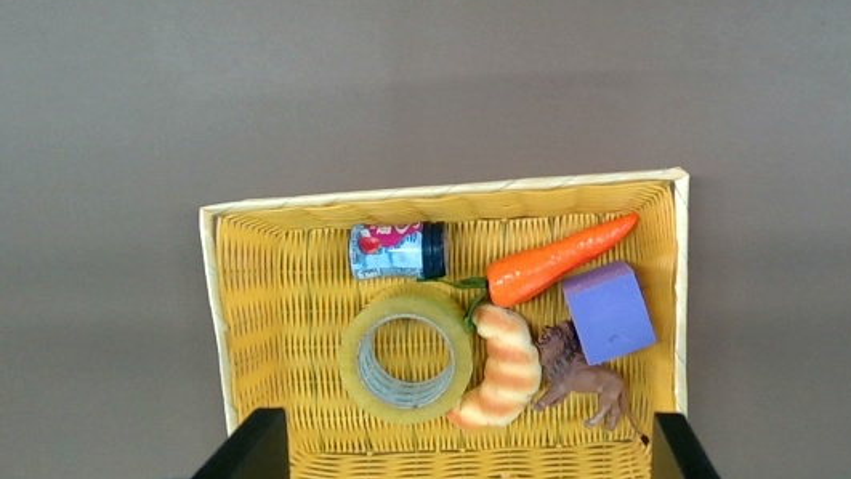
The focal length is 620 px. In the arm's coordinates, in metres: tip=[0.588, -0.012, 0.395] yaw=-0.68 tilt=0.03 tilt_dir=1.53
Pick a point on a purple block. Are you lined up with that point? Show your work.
Purple block: pixel (603, 295)
Spot straight below the gripper: (507, 225)
Offset right in the image ≈ 0.079 m
Offset up in the image ≈ -0.051 m
Image right, in the arm's axes = (cos(yaw), sin(yaw)) = (cos(-0.68), sin(-0.68)) = (0.778, -0.629)
Image up, in the arm's axes = (-sin(yaw), cos(yaw)) = (0.629, 0.778)
Move = offset right × image right + offset up × image up = 0.079 × (0.778, -0.629) + (-0.051) × (0.629, 0.778) = (0.029, -0.089) m
Target = tip + move = (0.588, -0.012) + (0.029, -0.089) = (0.617, -0.101) m
Length of the move = √(0.029² + (-0.089)²) = 0.094 m
Lined up (within 0.02 m)? 0.094 ≥ 0.02, so no
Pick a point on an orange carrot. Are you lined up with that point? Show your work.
Orange carrot: pixel (518, 277)
Spot straight below the gripper: (507, 225)
Offset right in the image ≈ 0.009 m
Offset up in the image ≈ -0.040 m
Image right, in the arm's axes = (cos(yaw), sin(yaw)) = (cos(-0.68), sin(-0.68)) = (0.778, -0.629)
Image up, in the arm's axes = (-sin(yaw), cos(yaw)) = (0.629, 0.778)
Move = offset right × image right + offset up × image up = 0.009 × (0.778, -0.629) + (-0.040) × (0.629, 0.778) = (-0.018, -0.037) m
Target = tip + move = (0.588, -0.012) + (-0.018, -0.037) = (0.570, -0.049) m
Length of the move = √((-0.018)² + (-0.037)²) = 0.041 m
Lined up (within 0.02 m)? 0.041 ≥ 0.02, so no
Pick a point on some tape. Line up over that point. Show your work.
Tape: pixel (393, 399)
Spot straight below the gripper: (507, 225)
Offset right in the image ≈ -0.100 m
Offset up in the image ≈ -0.145 m
Image right, in the arm's axes = (cos(yaw), sin(yaw)) = (cos(-0.68), sin(-0.68)) = (0.778, -0.629)
Image up, in the arm's axes = (-sin(yaw), cos(yaw)) = (0.629, 0.778)
Move = offset right × image right + offset up × image up = -0.100 × (0.778, -0.629) + (-0.145) × (0.629, 0.778) = (-0.169, -0.050) m
Target = tip + move = (0.588, -0.012) + (-0.169, -0.050) = (0.419, -0.062) m
Length of the move = √((-0.169)² + (-0.050)²) = 0.176 m
Already lined up (within 0.02 m)? 0.176 ≥ 0.02, so no
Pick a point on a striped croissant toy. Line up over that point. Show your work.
Striped croissant toy: pixel (510, 382)
Spot straight below the gripper: (507, 225)
Offset right in the image ≈ 0.001 m
Offset up in the image ≈ -0.133 m
Image right, in the arm's axes = (cos(yaw), sin(yaw)) = (cos(-0.68), sin(-0.68)) = (0.778, -0.629)
Image up, in the arm's axes = (-sin(yaw), cos(yaw)) = (0.629, 0.778)
Move = offset right × image right + offset up × image up = 0.001 × (0.778, -0.629) + (-0.133) × (0.629, 0.778) = (-0.083, -0.104) m
Target = tip + move = (0.588, -0.012) + (-0.083, -0.104) = (0.505, -0.116) m
Length of the move = √((-0.083)² + (-0.104)²) = 0.133 m
Already lined up (within 0.02 m)? 0.133 ≥ 0.02, so no
